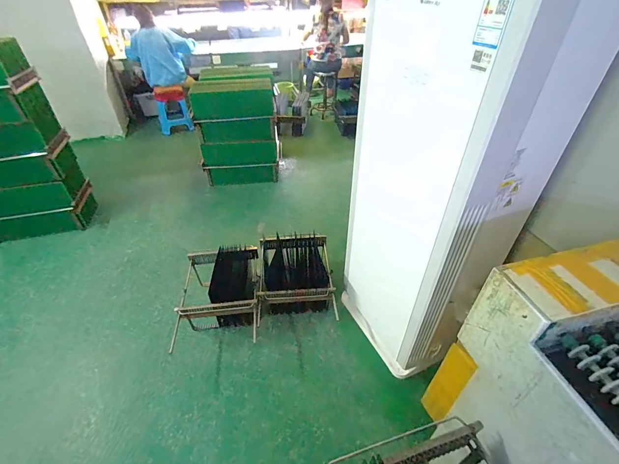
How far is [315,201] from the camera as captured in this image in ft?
9.386

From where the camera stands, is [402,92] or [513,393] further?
[402,92]

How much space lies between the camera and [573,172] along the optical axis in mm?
1082

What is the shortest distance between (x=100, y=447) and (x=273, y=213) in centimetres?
184.8

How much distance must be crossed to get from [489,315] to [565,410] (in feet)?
0.662

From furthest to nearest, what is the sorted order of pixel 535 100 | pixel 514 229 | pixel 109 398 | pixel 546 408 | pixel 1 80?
1. pixel 1 80
2. pixel 109 398
3. pixel 514 229
4. pixel 535 100
5. pixel 546 408

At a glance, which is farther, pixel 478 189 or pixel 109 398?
pixel 109 398

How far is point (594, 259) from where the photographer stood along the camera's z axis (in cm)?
68.8

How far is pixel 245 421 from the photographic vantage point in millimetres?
1446

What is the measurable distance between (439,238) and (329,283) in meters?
0.889

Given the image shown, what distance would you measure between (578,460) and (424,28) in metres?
1.016

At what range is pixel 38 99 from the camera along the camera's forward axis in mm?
2101

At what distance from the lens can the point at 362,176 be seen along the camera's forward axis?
1.363 metres

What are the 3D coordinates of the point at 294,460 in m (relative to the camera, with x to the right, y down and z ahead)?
(-0.064, 0.982, 1.356)

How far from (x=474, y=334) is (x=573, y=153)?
77.2cm

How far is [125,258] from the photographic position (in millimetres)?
2335

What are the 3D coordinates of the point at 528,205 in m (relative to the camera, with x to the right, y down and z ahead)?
(0.747, -0.089, 1.073)

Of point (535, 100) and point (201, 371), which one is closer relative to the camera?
point (535, 100)

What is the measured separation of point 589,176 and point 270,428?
5.176ft

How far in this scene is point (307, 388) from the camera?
162.1 centimetres

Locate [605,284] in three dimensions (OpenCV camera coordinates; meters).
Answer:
(0.606, 0.108, 0.644)

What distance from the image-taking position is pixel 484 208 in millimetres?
957

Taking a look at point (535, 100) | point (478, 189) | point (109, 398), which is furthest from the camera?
point (109, 398)
